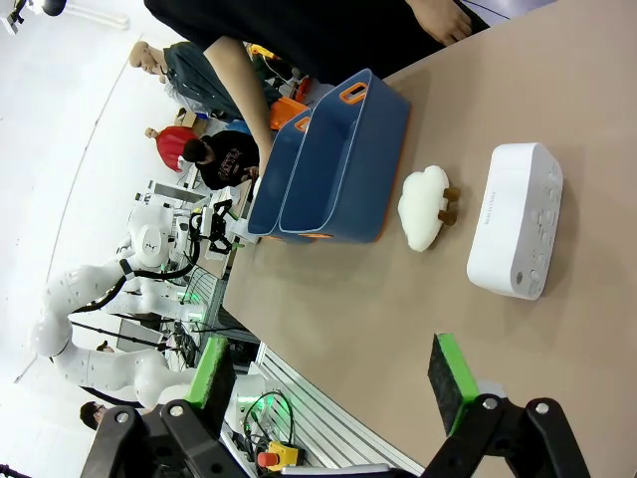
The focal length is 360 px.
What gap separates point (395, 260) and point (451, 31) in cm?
43.2

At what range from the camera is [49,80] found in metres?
3.378

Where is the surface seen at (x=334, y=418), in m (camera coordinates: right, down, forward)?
(0.034, 0.379, 0.728)

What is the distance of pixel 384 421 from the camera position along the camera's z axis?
0.415 m

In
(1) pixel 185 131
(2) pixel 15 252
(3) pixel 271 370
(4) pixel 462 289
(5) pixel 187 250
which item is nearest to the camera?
(4) pixel 462 289

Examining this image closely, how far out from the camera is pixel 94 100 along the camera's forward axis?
12.438ft

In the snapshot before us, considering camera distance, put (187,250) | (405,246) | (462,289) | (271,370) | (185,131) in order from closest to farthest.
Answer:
(462,289), (405,246), (187,250), (271,370), (185,131)

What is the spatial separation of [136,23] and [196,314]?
4179 millimetres

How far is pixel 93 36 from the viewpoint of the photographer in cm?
358.5

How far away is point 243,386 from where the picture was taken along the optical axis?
1033 millimetres

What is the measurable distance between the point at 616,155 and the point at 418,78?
0.399 meters

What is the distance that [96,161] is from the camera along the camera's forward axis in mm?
3971

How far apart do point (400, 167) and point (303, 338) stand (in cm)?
35.2

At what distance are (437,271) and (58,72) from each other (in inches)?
205.21

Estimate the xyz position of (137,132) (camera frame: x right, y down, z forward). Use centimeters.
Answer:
(-246.0, -152.8, 428.9)

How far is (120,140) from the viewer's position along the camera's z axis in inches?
163.36

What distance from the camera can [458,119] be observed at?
45.7 centimetres

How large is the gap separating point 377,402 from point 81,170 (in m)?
4.789

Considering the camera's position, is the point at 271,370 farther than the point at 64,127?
No

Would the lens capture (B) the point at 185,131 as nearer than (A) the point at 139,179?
No

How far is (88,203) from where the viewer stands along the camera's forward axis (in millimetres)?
3952

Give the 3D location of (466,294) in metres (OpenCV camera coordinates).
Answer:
(0.162, 0.053, 0.374)

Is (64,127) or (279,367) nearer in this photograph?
(279,367)
